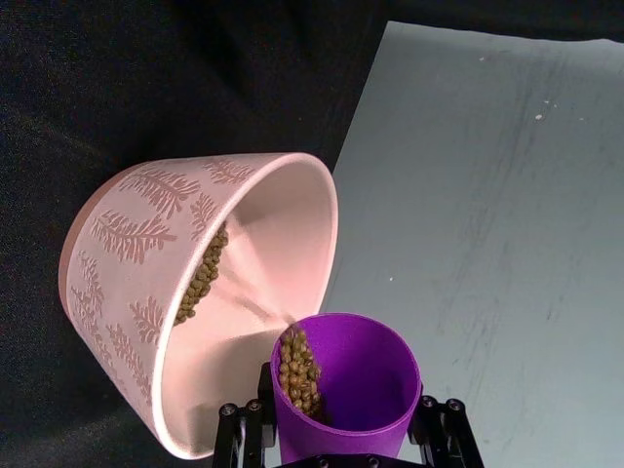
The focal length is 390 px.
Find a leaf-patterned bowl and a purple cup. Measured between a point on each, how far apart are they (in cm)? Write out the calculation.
Leaf-patterned bowl: at (137, 241), depth ≈ 12.5 cm
Purple cup: at (371, 385), depth ≈ 15.8 cm
Offset in the image plane ≈ 10.1 cm
Depth offset = 15.8 − 12.5 = 3.3 cm
Distance = √(offset in the image plane² + depth offset²) = √(10.1² + 3.3²) = 10.6 cm
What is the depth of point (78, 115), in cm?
14.9
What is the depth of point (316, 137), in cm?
33.2
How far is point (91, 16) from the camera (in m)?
0.145
